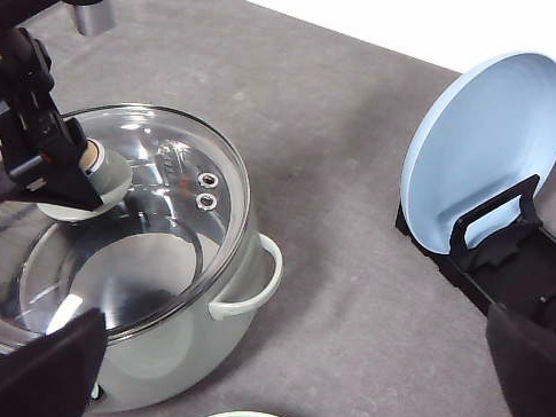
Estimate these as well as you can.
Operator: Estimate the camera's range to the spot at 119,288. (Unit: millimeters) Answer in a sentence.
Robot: Along the camera's viewing axis, the spot at 119,288 is 513 millimeters out.
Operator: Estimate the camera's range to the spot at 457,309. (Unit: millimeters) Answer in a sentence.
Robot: Along the camera's viewing axis, the spot at 457,309 is 498 millimeters out.
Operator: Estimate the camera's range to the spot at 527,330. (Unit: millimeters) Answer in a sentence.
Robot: Along the camera's viewing axis, the spot at 527,330 is 103 millimeters out.
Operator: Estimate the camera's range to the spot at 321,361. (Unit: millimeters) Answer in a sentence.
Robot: Along the camera's viewing axis, the spot at 321,361 is 473 millimeters out.
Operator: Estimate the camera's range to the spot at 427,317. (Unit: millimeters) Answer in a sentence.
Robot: Along the camera's viewing axis, the spot at 427,317 is 495 millimeters out.
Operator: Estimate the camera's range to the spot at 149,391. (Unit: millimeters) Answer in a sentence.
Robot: Along the camera's viewing axis, the spot at 149,391 is 409 millimeters out.
